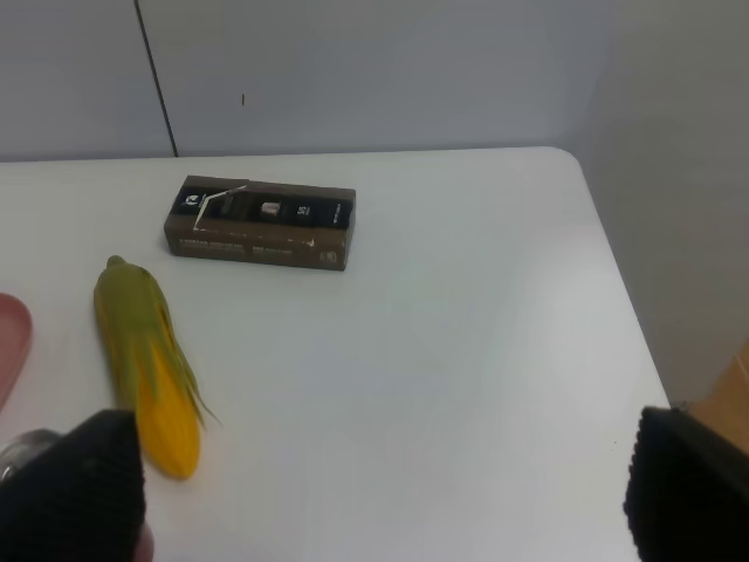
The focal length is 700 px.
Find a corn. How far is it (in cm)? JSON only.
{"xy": [152, 374], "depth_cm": 47.3}
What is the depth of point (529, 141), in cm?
70.8
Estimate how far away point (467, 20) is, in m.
0.602
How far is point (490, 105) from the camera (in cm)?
67.2
